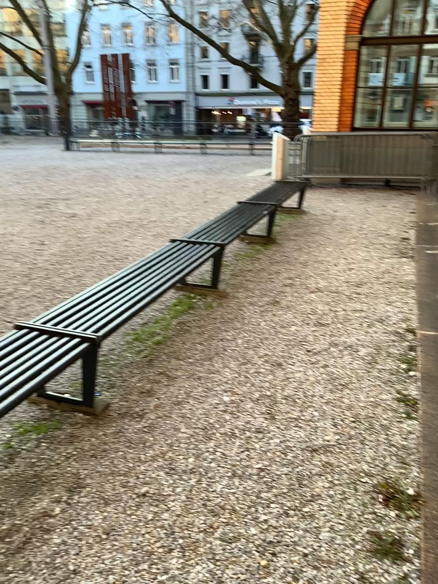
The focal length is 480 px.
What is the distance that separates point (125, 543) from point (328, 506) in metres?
0.85

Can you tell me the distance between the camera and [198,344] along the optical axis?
11.5 ft

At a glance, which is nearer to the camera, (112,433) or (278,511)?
(278,511)

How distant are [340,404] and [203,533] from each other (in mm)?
1197

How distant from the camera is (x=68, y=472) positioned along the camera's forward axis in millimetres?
2270

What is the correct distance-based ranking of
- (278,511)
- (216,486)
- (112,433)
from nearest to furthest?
(278,511), (216,486), (112,433)

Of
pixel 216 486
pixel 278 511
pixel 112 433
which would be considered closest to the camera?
pixel 278 511

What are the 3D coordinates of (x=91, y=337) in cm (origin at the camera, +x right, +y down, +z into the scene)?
(-70, 29, 267)

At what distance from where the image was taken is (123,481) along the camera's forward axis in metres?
2.20

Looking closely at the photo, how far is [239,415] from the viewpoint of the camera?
269 cm

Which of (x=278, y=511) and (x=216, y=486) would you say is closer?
(x=278, y=511)

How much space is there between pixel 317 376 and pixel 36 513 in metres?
1.78

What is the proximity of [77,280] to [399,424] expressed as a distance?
3.22 metres

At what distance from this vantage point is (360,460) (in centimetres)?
234

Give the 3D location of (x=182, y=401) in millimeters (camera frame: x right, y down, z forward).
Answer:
(-208, 677, 2822)

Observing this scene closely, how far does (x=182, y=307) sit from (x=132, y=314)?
0.43m

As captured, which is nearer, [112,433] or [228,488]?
[228,488]

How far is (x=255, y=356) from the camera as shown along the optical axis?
3326 millimetres

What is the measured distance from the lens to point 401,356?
11.0 feet

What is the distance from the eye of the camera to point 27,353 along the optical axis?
2.43 m

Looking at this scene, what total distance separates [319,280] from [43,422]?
9.87 feet

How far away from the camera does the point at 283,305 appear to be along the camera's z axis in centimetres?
418

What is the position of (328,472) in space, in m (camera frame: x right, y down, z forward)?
(0.52, 0.87, 2.26)
